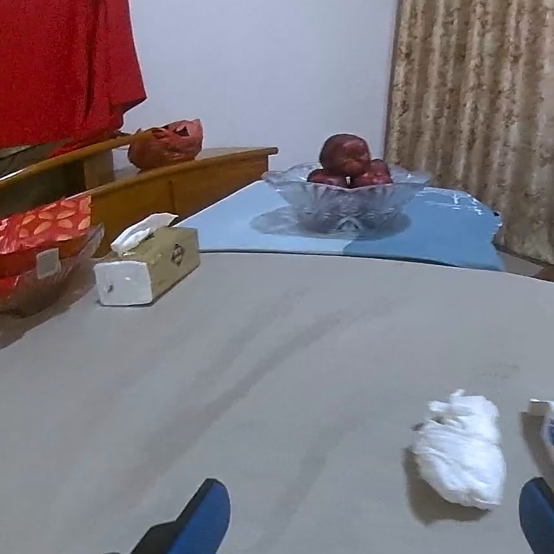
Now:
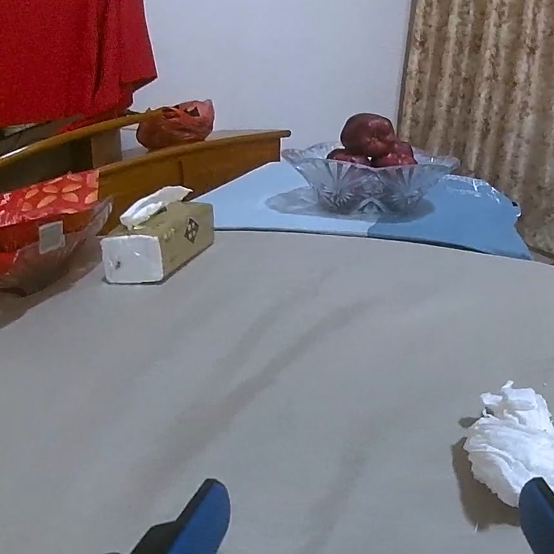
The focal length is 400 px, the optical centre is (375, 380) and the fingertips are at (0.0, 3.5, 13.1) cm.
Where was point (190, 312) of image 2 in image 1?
[176, 332]
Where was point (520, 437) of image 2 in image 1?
[457, 440]
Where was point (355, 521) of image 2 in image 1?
[314, 516]
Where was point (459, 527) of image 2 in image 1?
[407, 522]
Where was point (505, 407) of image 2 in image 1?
[448, 413]
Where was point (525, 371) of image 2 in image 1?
[481, 378]
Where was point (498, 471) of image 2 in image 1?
[437, 471]
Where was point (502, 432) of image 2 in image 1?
[442, 435]
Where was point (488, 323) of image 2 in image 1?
[449, 335]
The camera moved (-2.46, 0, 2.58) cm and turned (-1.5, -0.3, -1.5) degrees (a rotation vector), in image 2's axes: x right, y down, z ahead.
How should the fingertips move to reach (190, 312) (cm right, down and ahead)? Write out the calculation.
In image 1: (176, 332)
Lens distortion: too large to triangulate
Depth: about 31.2 cm
Right of the camera: about -15.8 cm
Down from the camera: about -5.8 cm
Offset = (right, down, depth) - fingertips = (-15.8, -5.8, 31.2) - (0.0, 3.5, 13.1) = (-15.8, -9.3, 18.1) cm
Would closing now pinch that exact spot? no
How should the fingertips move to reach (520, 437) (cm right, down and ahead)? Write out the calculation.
In image 1: (457, 440)
Lens distortion: too large to triangulate
Depth: about 17.6 cm
Right of the camera: about 6.7 cm
Down from the camera: about 2.7 cm
Offset = (right, down, depth) - fingertips = (6.7, 2.7, 17.6) - (0.0, 3.5, 13.1) = (6.7, -0.8, 4.5) cm
Would closing now pinch that exact spot? no
